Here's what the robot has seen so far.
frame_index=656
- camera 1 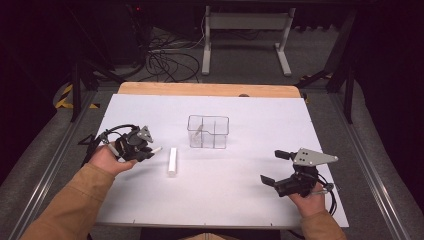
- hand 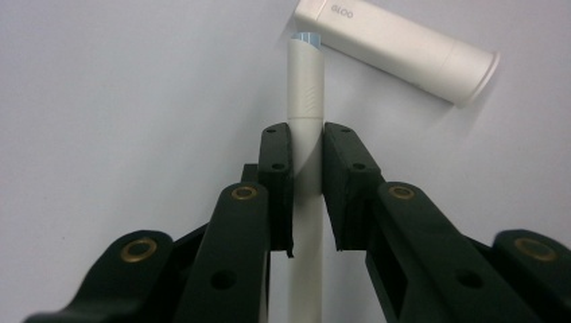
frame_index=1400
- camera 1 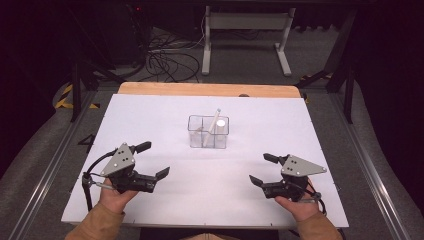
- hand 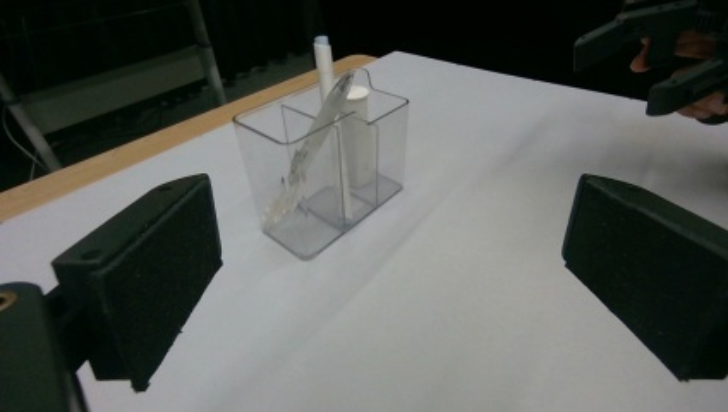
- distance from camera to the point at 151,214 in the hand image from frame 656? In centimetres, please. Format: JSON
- {"result_cm": 16.4}
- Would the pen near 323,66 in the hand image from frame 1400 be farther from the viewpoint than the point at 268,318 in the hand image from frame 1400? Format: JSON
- {"result": true}
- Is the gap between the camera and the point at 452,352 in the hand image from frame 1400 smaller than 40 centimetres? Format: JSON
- {"result": true}
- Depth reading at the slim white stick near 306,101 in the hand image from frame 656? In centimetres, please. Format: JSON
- {"result_cm": 9.8}
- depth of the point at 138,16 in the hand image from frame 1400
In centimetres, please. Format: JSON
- {"result_cm": 161.6}
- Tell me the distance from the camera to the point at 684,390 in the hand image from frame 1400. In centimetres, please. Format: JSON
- {"result_cm": 20.3}
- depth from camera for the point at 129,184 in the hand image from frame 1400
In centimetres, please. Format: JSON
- {"result_cm": 37.6}
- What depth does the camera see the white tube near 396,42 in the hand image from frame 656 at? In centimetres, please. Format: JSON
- {"result_cm": 13.0}
